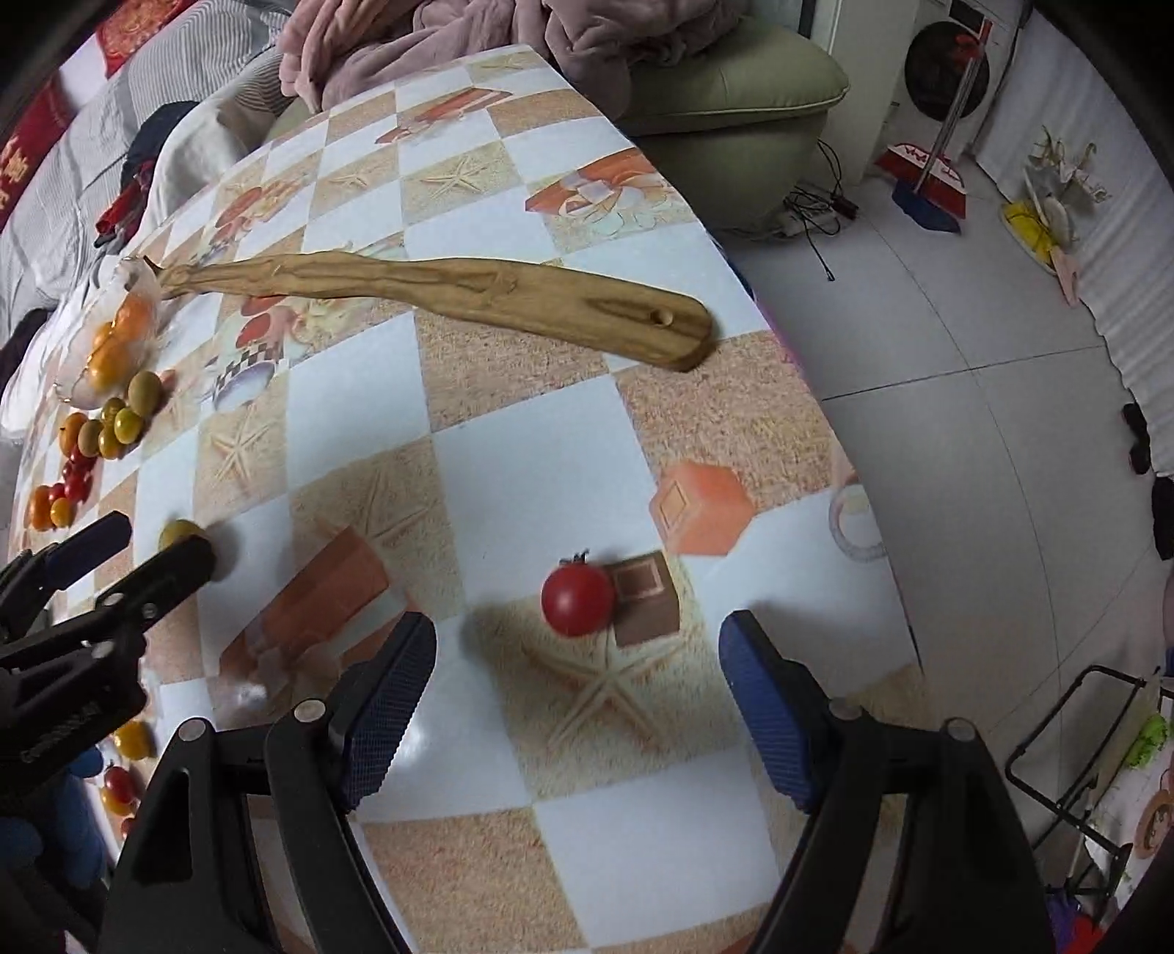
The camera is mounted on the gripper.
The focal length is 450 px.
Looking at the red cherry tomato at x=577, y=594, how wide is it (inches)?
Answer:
Approximately 0.8 inches
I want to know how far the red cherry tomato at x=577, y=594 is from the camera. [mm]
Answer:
Approximately 116 millimeters
